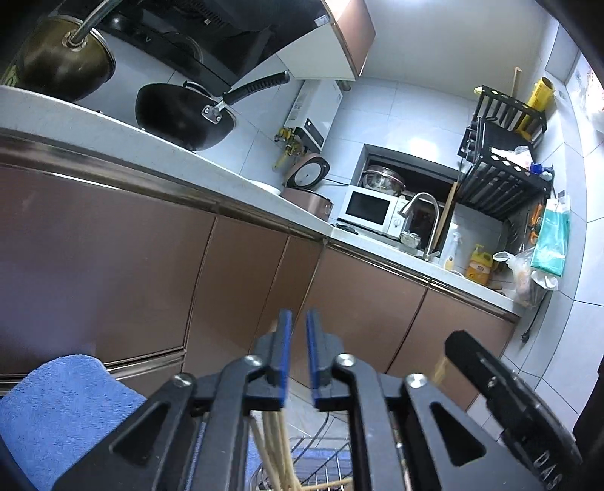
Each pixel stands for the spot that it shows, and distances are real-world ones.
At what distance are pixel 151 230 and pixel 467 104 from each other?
79.77 inches

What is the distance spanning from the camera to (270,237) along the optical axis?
1.918 ft

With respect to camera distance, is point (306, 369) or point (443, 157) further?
point (443, 157)

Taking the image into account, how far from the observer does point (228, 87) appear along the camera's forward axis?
759mm

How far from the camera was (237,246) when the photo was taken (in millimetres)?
487

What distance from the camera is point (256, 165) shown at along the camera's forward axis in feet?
3.998

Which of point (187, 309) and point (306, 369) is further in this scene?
point (306, 369)

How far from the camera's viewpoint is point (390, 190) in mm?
1374

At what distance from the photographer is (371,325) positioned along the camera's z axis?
0.843 meters

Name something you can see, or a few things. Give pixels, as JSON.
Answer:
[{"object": "wire basket", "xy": [324, 464]}, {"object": "blue towel", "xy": [63, 411]}]

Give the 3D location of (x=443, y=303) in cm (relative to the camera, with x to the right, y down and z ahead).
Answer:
(53.7, 18.4, 72.8)

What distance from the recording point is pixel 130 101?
510 millimetres

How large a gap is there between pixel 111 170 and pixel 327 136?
161.8cm

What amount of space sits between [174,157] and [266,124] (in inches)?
41.77

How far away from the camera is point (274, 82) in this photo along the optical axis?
375 millimetres

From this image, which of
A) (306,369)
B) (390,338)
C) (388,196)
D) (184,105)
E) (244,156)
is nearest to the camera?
(184,105)

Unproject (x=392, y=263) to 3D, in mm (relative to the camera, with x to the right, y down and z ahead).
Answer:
(353, 34, 826)

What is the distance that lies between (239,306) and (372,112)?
1631 mm
